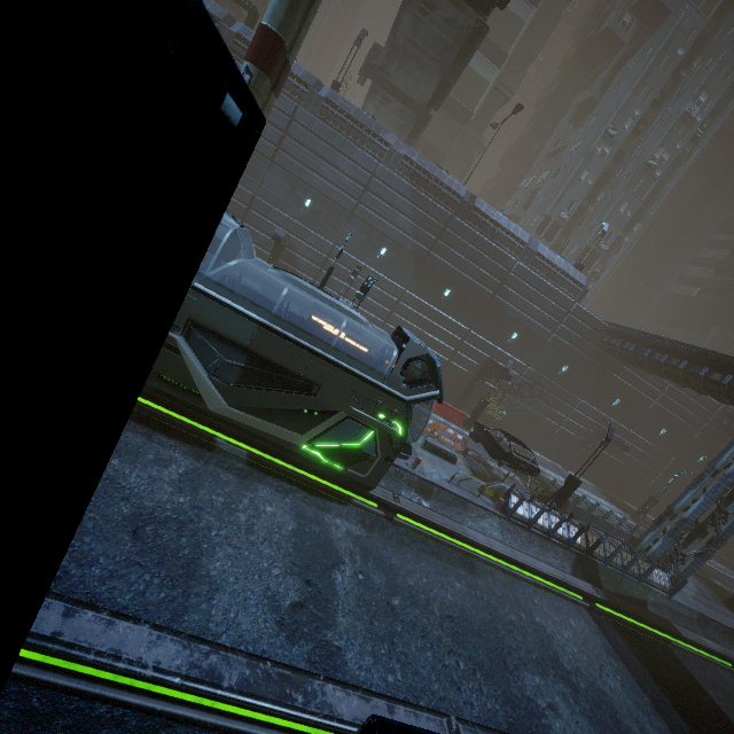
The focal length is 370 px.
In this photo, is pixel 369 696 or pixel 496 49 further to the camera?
pixel 496 49

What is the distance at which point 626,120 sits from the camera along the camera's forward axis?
37562mm

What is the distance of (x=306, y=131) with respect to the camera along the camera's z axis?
23.3 metres

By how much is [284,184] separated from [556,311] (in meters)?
22.0

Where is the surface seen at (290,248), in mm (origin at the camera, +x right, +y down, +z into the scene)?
(-5283, -8222, 25422)

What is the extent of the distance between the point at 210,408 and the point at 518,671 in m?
11.1

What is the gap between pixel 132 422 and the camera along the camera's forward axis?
33.6 ft

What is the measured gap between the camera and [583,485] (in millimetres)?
30969

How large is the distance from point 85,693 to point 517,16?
176ft

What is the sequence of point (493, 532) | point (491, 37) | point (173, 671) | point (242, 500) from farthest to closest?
1. point (491, 37)
2. point (493, 532)
3. point (242, 500)
4. point (173, 671)

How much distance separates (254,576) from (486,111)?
5004 cm

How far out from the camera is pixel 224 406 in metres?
10.1

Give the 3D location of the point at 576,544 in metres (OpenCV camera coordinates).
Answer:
(9.74, 8.25, 17.08)

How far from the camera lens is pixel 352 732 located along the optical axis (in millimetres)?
5867

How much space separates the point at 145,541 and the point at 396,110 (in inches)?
1263

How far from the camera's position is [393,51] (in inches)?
942

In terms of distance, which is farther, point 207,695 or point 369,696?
point 369,696

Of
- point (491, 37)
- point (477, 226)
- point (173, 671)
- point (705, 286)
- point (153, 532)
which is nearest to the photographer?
point (173, 671)

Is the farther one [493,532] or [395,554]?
[493,532]

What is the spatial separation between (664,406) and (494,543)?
2814 cm

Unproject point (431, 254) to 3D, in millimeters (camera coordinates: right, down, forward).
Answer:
(4643, -8095, 26297)

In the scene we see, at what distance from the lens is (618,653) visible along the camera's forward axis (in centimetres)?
1352

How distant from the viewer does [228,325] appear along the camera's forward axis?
939cm
